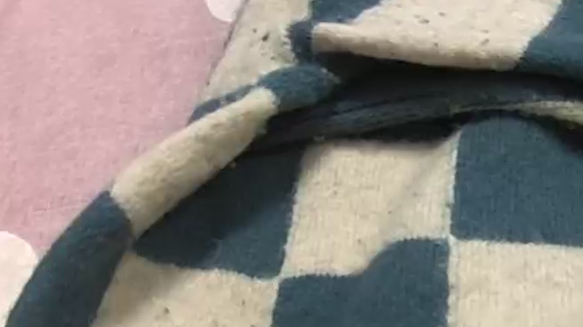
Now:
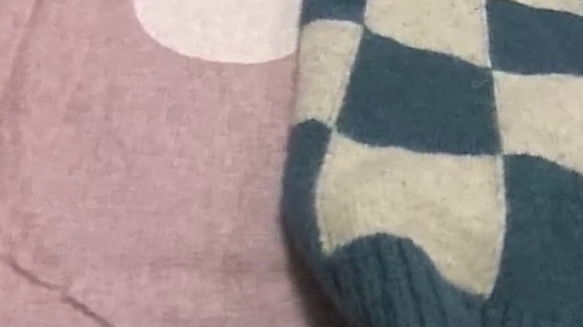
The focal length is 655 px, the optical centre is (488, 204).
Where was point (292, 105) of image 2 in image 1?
out of view
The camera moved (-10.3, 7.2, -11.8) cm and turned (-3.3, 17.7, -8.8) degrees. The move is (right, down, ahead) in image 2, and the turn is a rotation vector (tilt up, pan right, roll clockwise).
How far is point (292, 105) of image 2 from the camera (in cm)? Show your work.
Same point in image 1: out of view, so can't triangulate
Depth by eye ~ 18.7 cm
